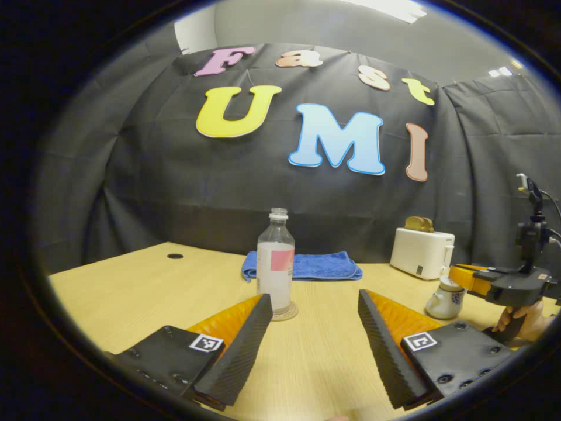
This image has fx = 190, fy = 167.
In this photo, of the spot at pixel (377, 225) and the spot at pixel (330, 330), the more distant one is the spot at pixel (377, 225).
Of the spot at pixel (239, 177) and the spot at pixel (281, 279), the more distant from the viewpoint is the spot at pixel (239, 177).
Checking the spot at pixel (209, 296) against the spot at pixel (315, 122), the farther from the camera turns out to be the spot at pixel (315, 122).
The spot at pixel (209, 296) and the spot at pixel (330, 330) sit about 24.8 centimetres from each other.
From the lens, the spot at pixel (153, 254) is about 53.4 centimetres away.
